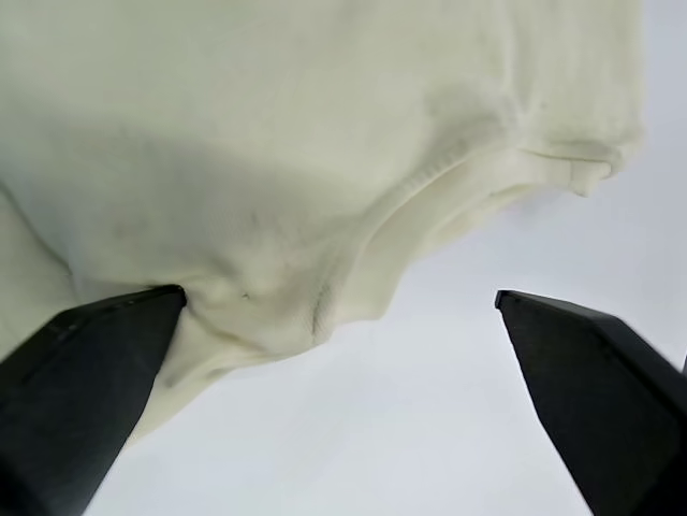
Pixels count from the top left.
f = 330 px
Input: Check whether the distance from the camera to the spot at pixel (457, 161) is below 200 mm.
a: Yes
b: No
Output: a
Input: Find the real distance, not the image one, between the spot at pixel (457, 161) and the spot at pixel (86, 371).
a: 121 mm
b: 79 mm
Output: a
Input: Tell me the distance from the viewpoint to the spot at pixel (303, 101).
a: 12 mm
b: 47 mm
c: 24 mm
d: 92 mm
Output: d
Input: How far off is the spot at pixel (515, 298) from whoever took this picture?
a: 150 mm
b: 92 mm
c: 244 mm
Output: b
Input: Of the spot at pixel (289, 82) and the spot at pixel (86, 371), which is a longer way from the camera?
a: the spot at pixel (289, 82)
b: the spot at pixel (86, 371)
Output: a
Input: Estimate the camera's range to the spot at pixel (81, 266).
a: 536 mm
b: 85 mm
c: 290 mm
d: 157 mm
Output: b
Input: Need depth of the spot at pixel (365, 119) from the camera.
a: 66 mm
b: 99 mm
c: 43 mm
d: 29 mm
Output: b
